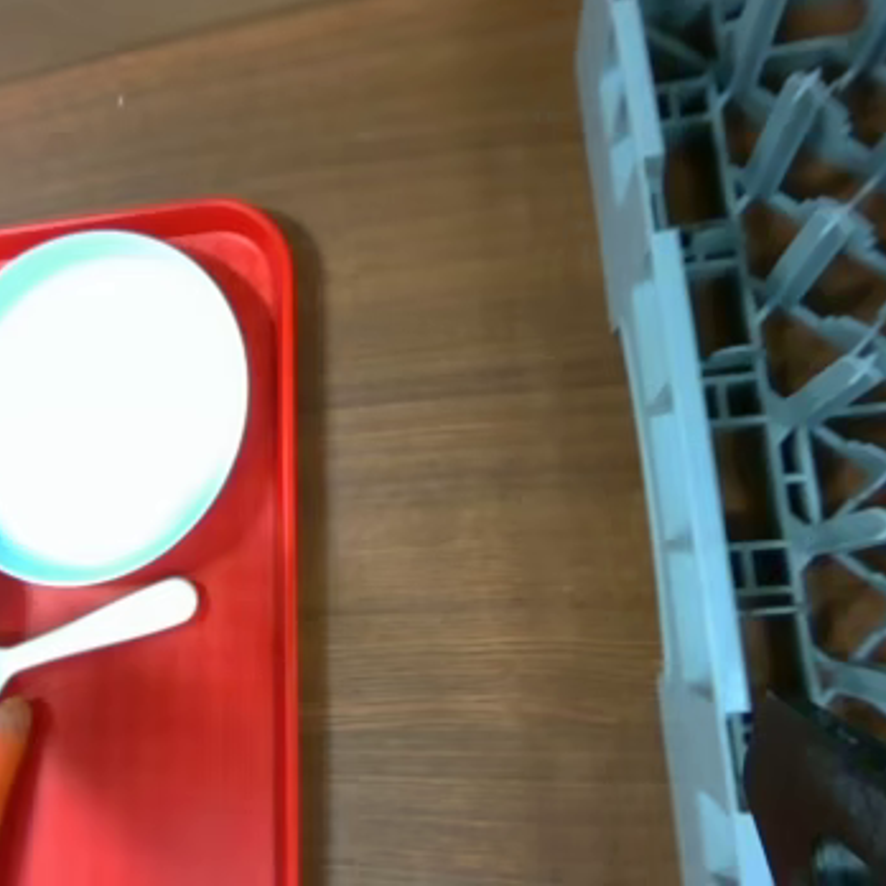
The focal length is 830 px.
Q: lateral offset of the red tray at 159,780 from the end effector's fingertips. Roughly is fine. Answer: Left by 9 centimeters.
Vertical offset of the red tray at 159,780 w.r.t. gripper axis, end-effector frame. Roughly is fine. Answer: Down by 25 centimeters.
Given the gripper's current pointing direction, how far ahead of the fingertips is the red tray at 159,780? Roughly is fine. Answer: 21 centimeters.
